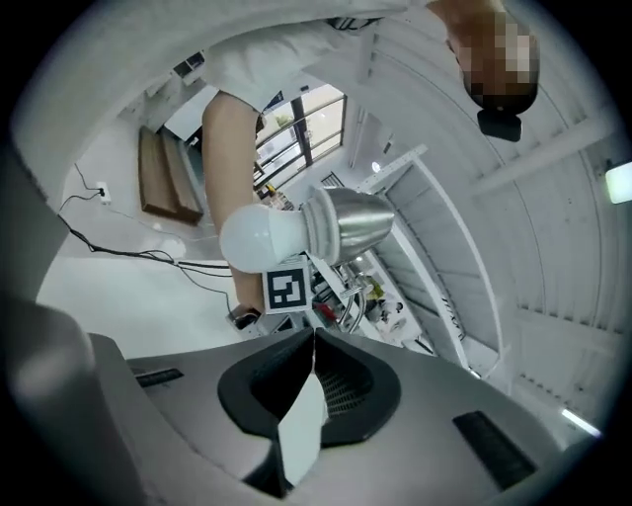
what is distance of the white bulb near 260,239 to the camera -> I'd estimate 0.09 metres.
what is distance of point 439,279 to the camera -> I'd estimate 1.19 metres.
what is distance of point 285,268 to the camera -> I'd estimate 0.20 metres.
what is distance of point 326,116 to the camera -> I'd estimate 3.89 metres.
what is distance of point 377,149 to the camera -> I'd estimate 4.59 metres.
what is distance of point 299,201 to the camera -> I'd estimate 6.50 metres.
